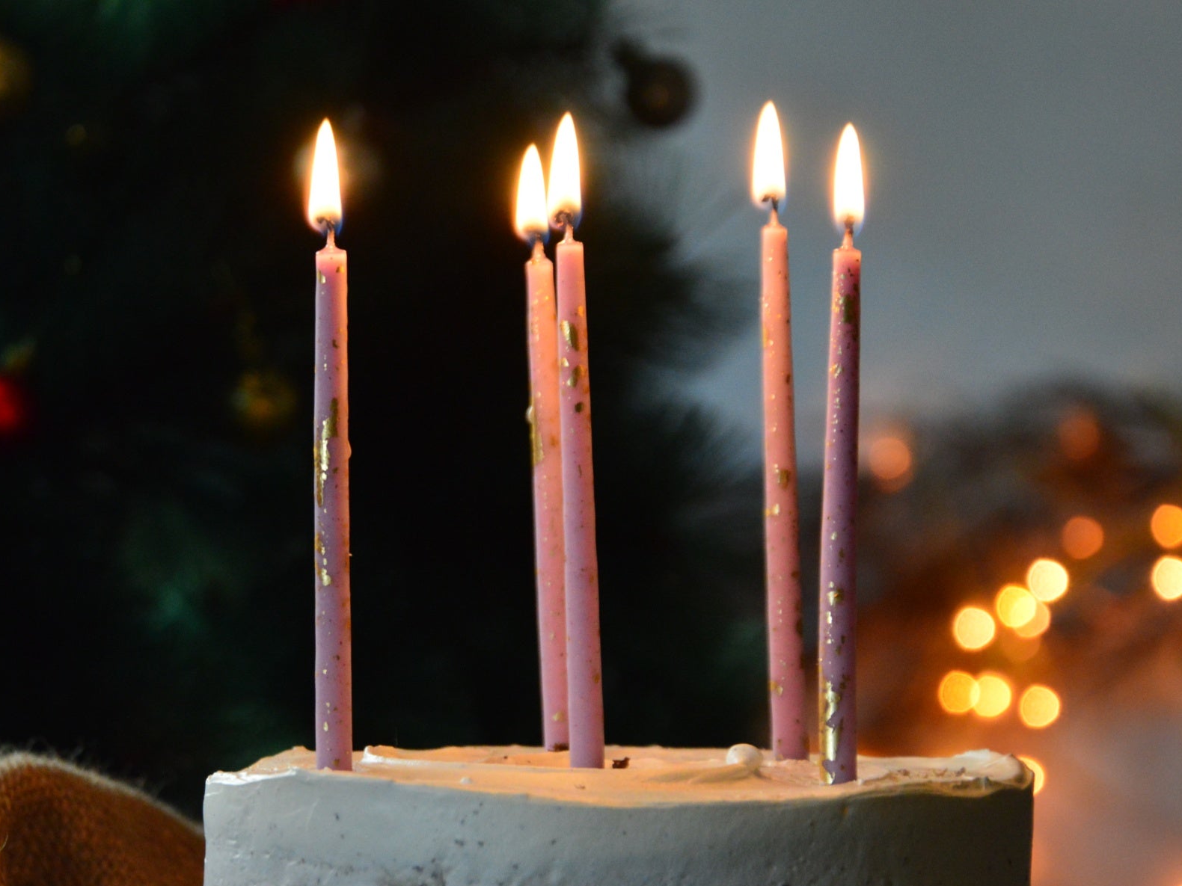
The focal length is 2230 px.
How far is the spot at pixel x=861, y=850 from where the picture was taken, in centimeters? Roughly is fine. Answer: 42 cm
How far is the candle flame located at x=565, y=175 from where the picture was taken, in centimeters? Roughly is fine. Answer: 46 cm
How far is the candle in cake located at x=842, y=487 from where the picture was taken, in centimeters? Roughly is fine. Answer: 45 cm
How far is the spot at pixel x=277, y=835 from where the picture was taken, in centimeters? Roughly is fine. Answer: 44 cm
How far is the spot at pixel x=46, y=867 from where the picture was taken, in centimeters? Roughly is fine. Answer: 60 cm
How far is the spot at pixel x=325, y=846 from where the picture was taken, in centimeters? Roughly is fine. Answer: 43 cm
Give an estimate of the distance between the candle flame located at x=565, y=175 and the candle in cake located at x=842, y=487. Answer in centimeters. Roughly is fine. Answer: 9 cm
